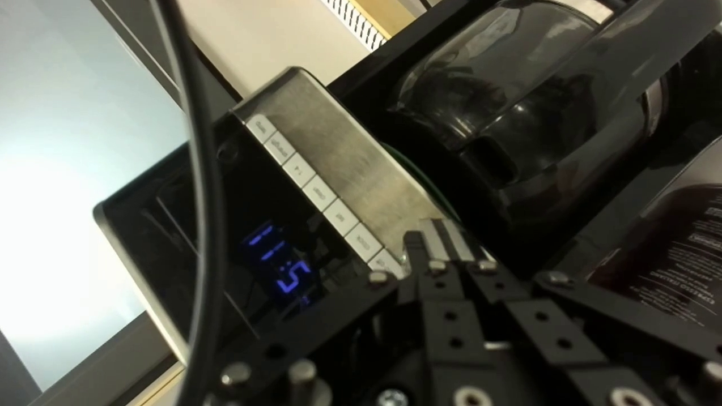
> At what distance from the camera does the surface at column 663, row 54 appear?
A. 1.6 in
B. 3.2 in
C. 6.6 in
C
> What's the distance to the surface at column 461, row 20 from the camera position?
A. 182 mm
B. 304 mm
B
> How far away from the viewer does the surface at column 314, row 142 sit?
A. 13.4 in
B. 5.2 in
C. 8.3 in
C
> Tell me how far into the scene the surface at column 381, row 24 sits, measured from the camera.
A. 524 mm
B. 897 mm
A
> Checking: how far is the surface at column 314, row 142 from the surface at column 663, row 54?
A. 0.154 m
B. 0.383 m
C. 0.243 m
A
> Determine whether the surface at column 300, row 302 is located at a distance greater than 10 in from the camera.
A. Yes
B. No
B
